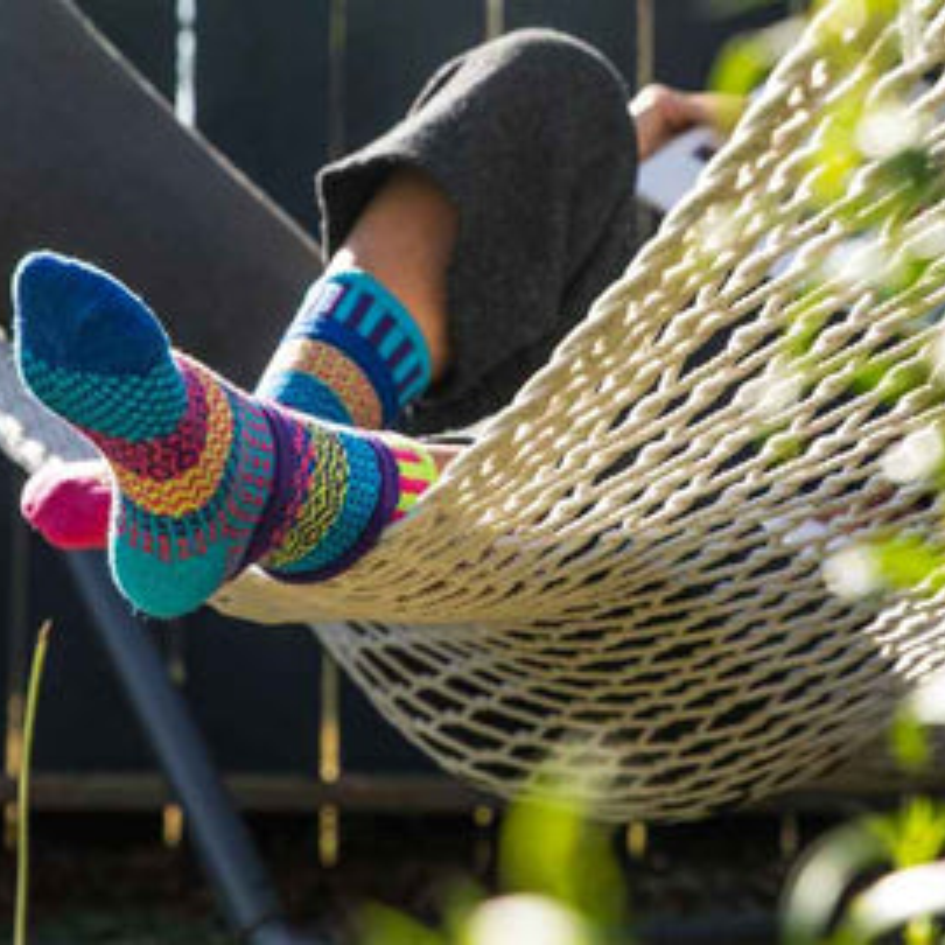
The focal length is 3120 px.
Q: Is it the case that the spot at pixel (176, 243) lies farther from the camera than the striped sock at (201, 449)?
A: Yes.
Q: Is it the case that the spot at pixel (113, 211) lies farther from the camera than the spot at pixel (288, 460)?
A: Yes.
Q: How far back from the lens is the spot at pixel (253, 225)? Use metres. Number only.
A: 2.61
